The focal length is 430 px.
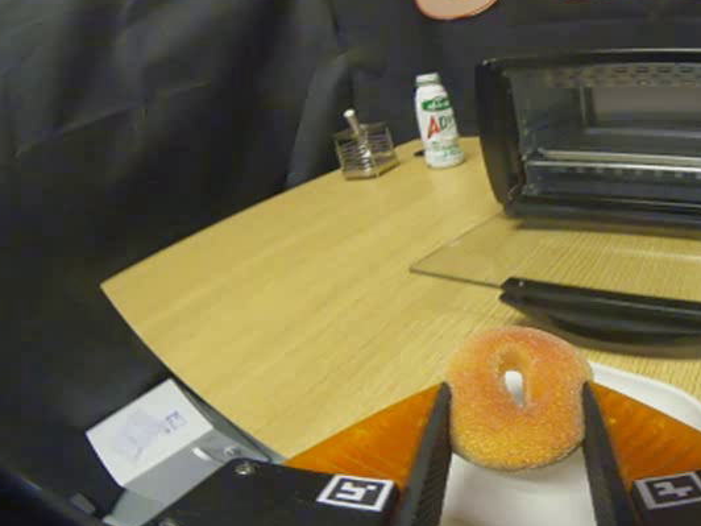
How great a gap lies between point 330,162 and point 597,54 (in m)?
0.990

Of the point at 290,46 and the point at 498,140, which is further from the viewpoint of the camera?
the point at 290,46

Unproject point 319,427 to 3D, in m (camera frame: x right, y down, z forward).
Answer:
(-0.026, 0.112, 0.247)

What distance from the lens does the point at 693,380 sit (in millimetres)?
161

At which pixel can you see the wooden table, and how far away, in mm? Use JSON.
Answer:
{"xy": [295, 292], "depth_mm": 417}

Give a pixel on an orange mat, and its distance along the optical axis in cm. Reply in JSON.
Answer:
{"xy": [381, 437], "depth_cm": 11.1}

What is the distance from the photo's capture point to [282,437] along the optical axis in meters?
0.249

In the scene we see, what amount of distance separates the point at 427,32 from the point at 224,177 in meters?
0.652

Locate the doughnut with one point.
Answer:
(518, 396)

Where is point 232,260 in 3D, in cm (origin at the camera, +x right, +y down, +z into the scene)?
(-15.9, -0.2, 56.0)

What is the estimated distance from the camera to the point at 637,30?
57.7 centimetres

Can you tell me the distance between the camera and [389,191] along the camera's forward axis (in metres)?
0.618

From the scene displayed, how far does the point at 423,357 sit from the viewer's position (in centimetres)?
26.9

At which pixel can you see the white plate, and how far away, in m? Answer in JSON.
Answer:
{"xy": [534, 522], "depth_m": 0.134}

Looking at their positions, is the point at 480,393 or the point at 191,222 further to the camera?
the point at 191,222

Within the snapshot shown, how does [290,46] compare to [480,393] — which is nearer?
[480,393]

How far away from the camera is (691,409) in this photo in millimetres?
141

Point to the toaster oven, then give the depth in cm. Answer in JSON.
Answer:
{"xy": [689, 143], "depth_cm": 29.8}

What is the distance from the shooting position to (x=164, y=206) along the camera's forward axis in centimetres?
97.9

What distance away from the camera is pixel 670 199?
271mm

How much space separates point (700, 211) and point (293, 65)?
110.0 cm

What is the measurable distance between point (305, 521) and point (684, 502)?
2.74 inches
